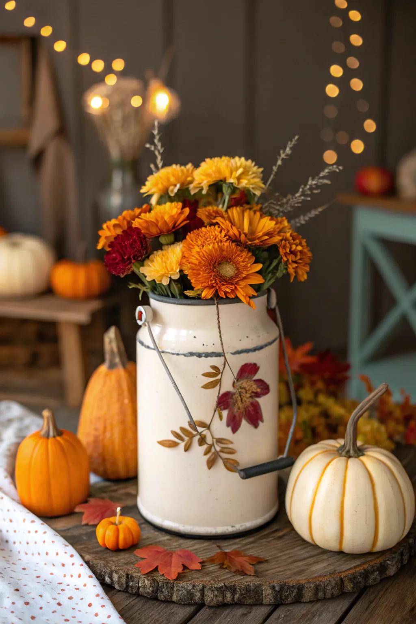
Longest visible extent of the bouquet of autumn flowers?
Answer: roughly 0.24m
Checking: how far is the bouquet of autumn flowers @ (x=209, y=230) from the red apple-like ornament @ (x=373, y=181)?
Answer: roughly 1.69m
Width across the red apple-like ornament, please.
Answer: roughly 0.07m
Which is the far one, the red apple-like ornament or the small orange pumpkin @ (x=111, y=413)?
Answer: the red apple-like ornament
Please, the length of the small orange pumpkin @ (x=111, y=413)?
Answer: roughly 0.19m
